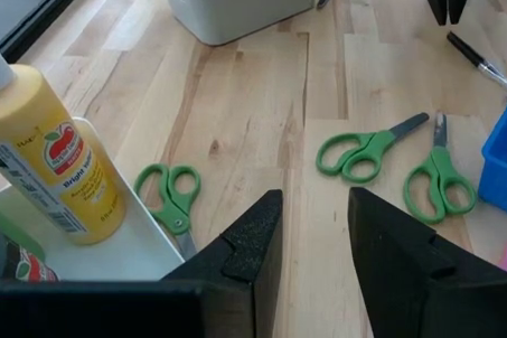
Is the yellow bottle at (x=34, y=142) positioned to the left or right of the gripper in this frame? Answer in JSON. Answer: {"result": "left"}
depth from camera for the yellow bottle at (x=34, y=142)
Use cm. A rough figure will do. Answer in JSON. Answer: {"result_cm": 20}
